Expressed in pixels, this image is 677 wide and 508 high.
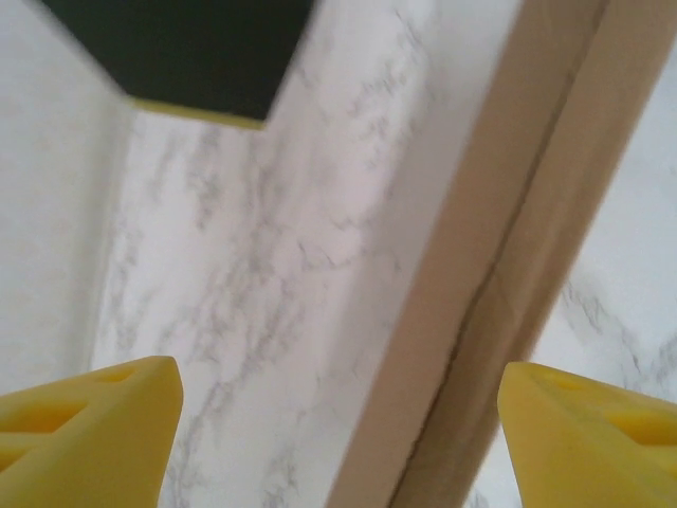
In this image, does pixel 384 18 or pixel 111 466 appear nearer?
pixel 111 466

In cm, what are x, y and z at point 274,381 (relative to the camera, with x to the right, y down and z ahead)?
(-6.2, 12.7, 40.7)

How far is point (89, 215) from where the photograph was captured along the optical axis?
1.823ft

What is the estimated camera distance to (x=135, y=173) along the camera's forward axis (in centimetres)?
53.3

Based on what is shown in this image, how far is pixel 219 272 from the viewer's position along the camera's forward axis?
1.475 ft

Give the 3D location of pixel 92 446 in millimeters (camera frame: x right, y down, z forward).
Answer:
(-38, 30, 63)

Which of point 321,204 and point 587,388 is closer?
point 587,388

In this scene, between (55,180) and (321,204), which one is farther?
(55,180)

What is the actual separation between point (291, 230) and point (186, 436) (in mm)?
272

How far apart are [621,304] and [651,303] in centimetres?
1.6

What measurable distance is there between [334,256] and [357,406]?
13.3 cm

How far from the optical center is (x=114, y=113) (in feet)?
1.818

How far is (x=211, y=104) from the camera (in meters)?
0.093

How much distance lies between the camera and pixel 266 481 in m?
0.408

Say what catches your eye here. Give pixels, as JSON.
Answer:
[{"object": "box", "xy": [497, 265]}]

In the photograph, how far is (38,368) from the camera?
0.543 metres

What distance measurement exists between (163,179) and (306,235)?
0.226 meters

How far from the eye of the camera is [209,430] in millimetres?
450
